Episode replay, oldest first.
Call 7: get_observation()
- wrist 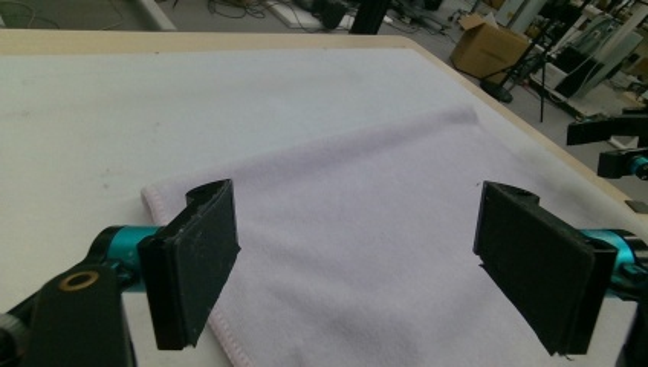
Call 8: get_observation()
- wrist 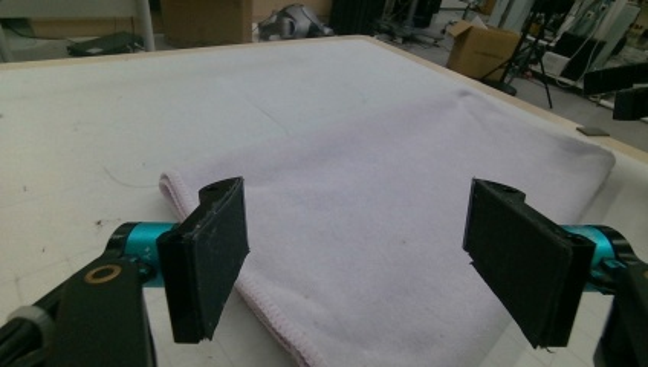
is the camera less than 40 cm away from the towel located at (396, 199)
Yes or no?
Yes.
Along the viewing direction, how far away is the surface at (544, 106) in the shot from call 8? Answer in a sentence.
The surface at (544, 106) in the shot from call 8 has a depth from the camera of 241.5 cm.
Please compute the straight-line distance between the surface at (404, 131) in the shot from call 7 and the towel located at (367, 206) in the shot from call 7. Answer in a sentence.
The vector from the surface at (404, 131) in the shot from call 7 to the towel located at (367, 206) in the shot from call 7 has a length of 12.7 cm.
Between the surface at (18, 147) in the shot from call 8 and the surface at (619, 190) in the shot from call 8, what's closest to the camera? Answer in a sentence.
For the surface at (18, 147) in the shot from call 8 versus the surface at (619, 190) in the shot from call 8, closer to the camera is the surface at (18, 147) in the shot from call 8.
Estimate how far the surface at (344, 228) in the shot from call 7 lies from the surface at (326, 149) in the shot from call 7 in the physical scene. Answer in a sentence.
The distance from the surface at (326, 149) in the shot from call 7 to the surface at (344, 228) in the shot from call 7 is 7.9 cm.
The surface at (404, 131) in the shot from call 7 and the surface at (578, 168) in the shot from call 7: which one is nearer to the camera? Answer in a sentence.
From the camera's viewpoint, the closer of the surface at (404, 131) in the shot from call 7 and the surface at (578, 168) in the shot from call 7 is the surface at (404, 131) in the shot from call 7.
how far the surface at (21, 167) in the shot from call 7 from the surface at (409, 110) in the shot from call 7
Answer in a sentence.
As the crow flies, the surface at (21, 167) in the shot from call 7 to the surface at (409, 110) in the shot from call 7 is 33.0 cm.
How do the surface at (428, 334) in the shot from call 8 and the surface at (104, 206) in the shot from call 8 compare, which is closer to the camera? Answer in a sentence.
In the comparison between the surface at (428, 334) in the shot from call 8 and the surface at (104, 206) in the shot from call 8, the closer to the camera is the surface at (428, 334) in the shot from call 8.
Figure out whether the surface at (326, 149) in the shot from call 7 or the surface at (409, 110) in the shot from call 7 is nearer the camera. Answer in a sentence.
Of the surface at (409, 110) in the shot from call 7 and the surface at (326, 149) in the shot from call 7, the lower depth value goes to the surface at (326, 149) in the shot from call 7.
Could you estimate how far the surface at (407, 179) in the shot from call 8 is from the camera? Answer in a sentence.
Seen from the camera, the surface at (407, 179) in the shot from call 8 lies at a depth of 27.2 cm.
